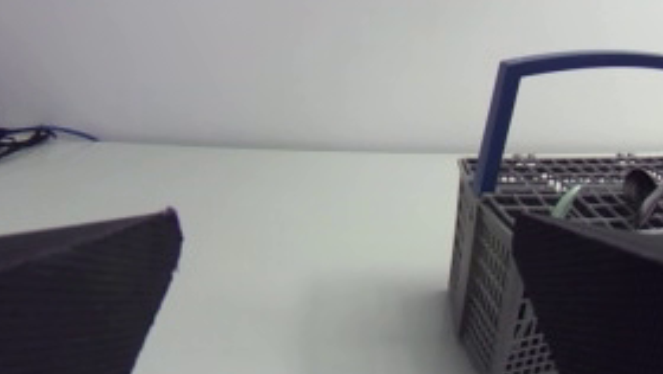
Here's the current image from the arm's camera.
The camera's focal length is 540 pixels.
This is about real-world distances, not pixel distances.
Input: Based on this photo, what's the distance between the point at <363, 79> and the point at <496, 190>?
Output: I get 47.9 centimetres.
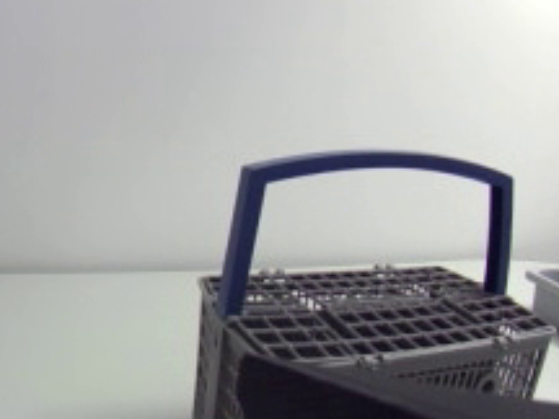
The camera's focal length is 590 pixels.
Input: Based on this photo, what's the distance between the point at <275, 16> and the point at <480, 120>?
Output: I get 42.1 centimetres.
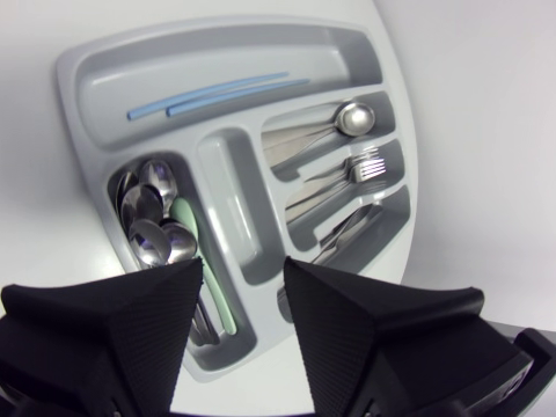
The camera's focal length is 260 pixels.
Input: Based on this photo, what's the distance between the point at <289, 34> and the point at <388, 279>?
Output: I get 42.7 centimetres.
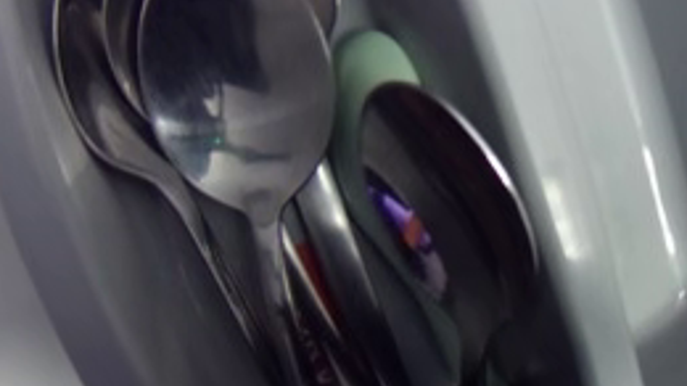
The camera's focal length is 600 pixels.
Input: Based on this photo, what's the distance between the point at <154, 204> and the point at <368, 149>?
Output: I get 3.6 centimetres.
